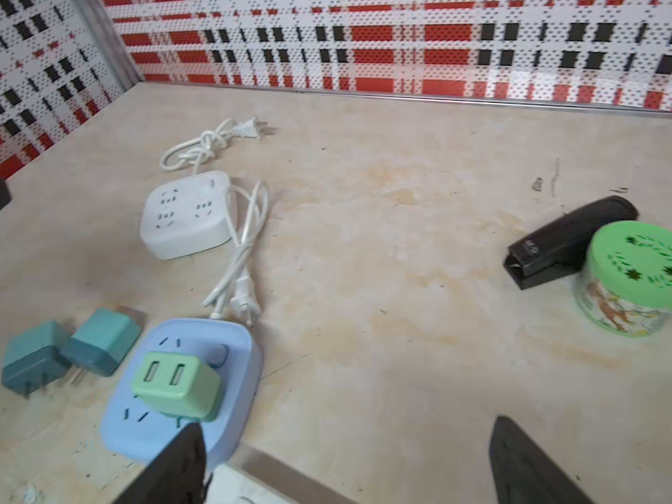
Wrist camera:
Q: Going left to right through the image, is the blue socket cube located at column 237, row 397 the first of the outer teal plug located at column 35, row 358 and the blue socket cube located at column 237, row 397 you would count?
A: No
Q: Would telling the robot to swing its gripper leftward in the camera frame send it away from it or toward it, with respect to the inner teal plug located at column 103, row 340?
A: Toward it
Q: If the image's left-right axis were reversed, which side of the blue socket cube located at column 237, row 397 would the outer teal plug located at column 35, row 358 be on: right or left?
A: Right
